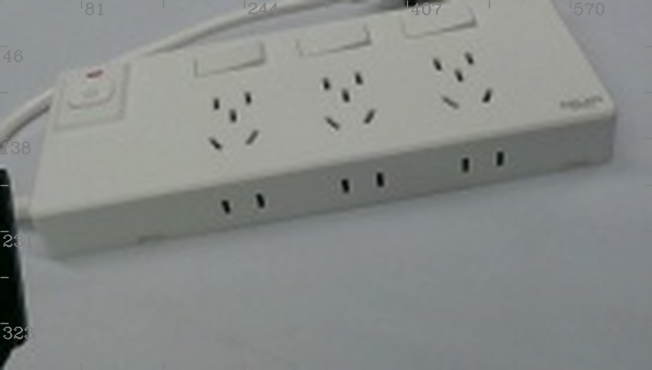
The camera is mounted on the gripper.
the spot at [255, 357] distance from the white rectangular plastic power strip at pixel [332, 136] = 3.3 in
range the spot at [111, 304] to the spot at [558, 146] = 6.6 in
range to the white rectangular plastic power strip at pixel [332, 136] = 11.0 in
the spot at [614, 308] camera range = 9.6 in
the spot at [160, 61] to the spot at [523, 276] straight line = 6.8 in
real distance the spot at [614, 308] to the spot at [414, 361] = 2.6 in
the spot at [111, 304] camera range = 10.6 in
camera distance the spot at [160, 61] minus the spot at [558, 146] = 1.9 in
